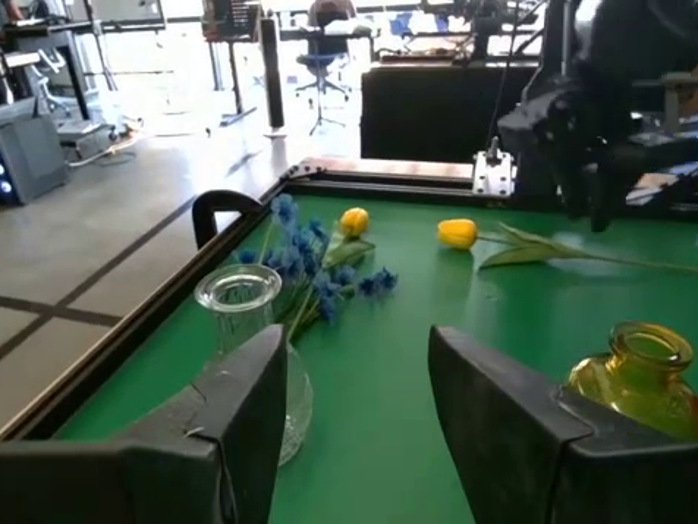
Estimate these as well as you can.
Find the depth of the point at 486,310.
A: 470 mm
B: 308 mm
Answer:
A
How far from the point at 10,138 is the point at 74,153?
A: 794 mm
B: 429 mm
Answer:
A
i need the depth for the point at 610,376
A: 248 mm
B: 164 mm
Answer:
A
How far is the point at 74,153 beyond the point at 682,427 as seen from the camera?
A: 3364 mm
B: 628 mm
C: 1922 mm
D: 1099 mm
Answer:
A
